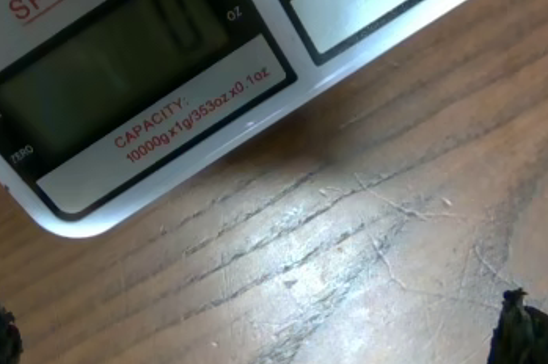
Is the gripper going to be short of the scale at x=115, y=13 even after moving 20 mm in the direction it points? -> yes
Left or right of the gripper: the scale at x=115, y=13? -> Easy: left.
